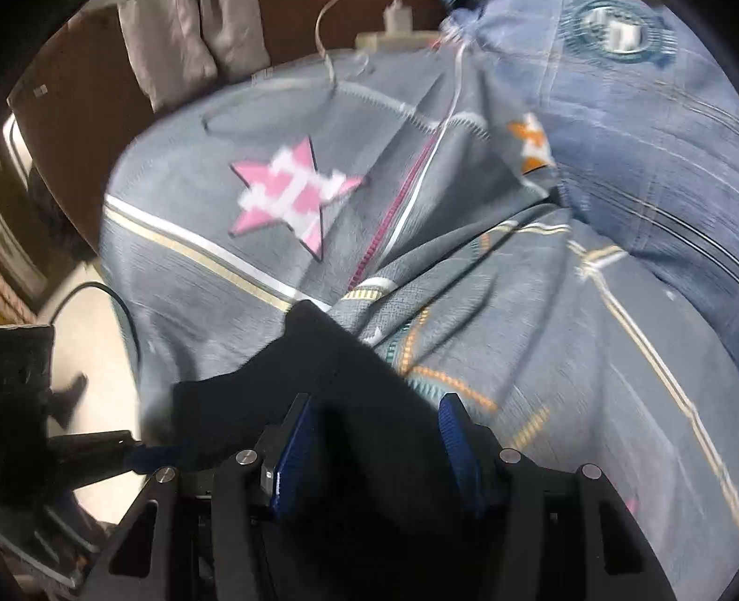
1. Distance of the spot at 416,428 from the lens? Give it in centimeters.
Roughly 11.7 cm
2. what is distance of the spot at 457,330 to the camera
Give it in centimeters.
Roughly 17.3 cm
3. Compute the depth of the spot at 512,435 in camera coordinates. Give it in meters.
Roughly 0.129 m
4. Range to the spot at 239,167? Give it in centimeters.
Roughly 19.0 cm
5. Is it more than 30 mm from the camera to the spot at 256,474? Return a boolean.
True
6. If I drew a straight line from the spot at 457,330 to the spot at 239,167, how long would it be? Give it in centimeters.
Roughly 19.7 cm
